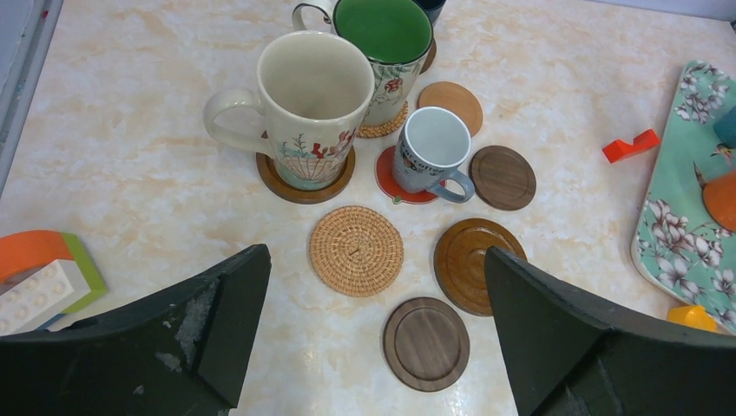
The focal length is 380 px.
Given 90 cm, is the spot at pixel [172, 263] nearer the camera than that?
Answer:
Yes.
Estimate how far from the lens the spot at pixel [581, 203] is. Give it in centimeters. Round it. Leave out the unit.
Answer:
49
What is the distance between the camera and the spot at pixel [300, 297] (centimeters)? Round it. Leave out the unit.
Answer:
37
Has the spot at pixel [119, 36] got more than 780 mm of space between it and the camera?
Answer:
No.
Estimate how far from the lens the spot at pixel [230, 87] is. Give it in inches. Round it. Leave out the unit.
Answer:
17
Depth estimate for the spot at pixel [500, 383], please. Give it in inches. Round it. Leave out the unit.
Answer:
15
